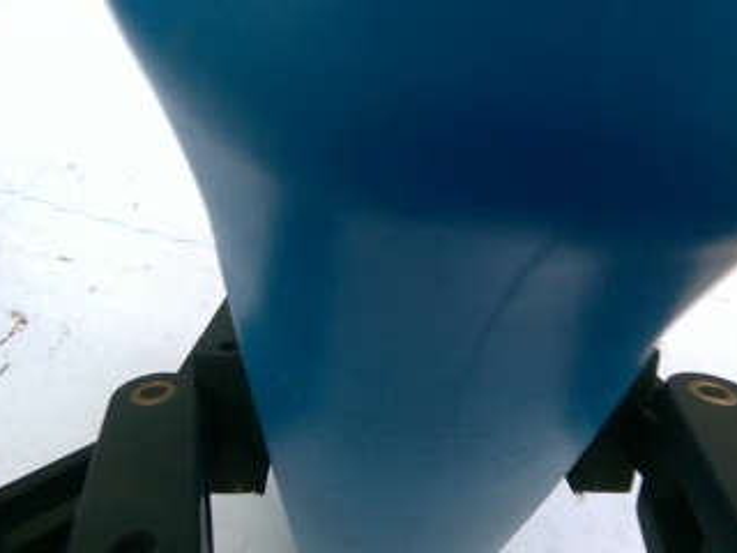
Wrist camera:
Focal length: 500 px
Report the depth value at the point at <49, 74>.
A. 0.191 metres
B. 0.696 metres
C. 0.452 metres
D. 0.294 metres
D. 0.294 metres
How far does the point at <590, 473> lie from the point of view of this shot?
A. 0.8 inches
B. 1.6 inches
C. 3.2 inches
C. 3.2 inches
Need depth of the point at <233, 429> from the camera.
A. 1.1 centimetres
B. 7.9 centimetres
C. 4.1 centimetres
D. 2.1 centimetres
B. 7.9 centimetres
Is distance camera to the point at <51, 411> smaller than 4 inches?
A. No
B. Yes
A. No
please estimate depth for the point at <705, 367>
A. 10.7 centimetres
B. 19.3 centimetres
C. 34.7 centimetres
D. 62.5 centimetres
B. 19.3 centimetres
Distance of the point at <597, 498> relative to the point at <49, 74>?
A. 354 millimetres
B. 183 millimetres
A. 354 millimetres
